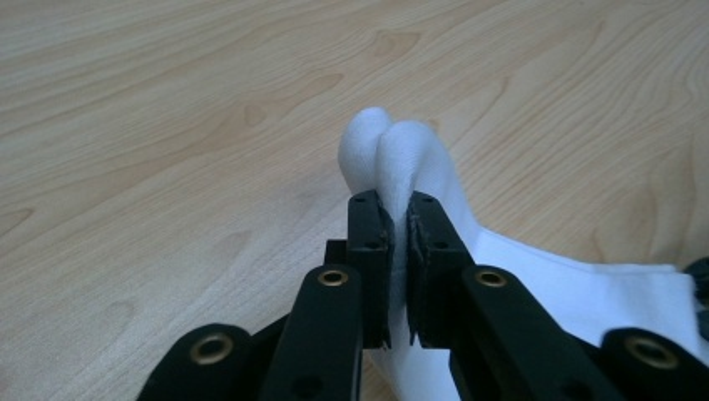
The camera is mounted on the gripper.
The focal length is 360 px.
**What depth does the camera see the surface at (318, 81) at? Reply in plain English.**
Measured from the camera, the surface at (318, 81) is 21.0 centimetres away.

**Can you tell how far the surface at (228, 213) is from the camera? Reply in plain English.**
The camera sees the surface at (228, 213) at a depth of 16.3 centimetres.

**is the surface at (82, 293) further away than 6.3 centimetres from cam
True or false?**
true

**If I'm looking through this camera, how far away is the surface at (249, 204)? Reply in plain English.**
Seen from the camera, the surface at (249, 204) lies at a depth of 16.5 centimetres.

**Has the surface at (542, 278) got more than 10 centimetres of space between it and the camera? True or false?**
true

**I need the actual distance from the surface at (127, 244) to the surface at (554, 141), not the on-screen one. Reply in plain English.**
The Euclidean distance from the surface at (127, 244) to the surface at (554, 141) measures 21.9 centimetres.

